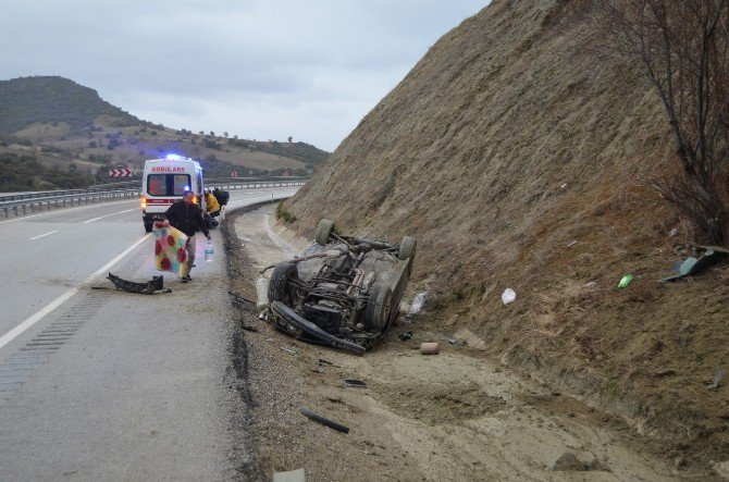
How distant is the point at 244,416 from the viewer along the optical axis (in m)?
5.45

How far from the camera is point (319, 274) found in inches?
424

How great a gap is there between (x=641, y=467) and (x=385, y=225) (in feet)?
40.8

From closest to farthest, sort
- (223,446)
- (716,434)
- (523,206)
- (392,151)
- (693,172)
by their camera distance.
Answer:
(223,446)
(716,434)
(693,172)
(523,206)
(392,151)

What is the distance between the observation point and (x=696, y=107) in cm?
905

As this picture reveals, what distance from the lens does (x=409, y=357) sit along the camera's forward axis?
9.35 meters

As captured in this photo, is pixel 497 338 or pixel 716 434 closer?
pixel 716 434

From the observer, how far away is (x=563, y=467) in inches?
230

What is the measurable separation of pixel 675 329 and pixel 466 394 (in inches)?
93.7

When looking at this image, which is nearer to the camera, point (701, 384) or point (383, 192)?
point (701, 384)

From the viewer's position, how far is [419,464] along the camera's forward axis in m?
5.60

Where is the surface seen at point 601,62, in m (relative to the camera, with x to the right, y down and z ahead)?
(5.79, -4.37, 16.09)

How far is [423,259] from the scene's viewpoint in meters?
13.8

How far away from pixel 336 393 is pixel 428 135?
15.1m

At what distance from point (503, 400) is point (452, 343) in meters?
2.73

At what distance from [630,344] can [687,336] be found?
0.61 meters

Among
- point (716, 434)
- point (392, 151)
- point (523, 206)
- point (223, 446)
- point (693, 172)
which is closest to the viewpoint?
point (223, 446)

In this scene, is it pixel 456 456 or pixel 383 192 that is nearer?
pixel 456 456

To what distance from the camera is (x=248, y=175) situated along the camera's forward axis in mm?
78812

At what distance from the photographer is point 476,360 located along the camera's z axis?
9008mm

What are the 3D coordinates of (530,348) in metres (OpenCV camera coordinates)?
(2.15, 1.40, 8.52)

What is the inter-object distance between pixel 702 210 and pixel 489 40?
17213 mm

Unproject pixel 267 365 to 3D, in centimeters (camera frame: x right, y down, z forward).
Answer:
(-113, 144, 761)
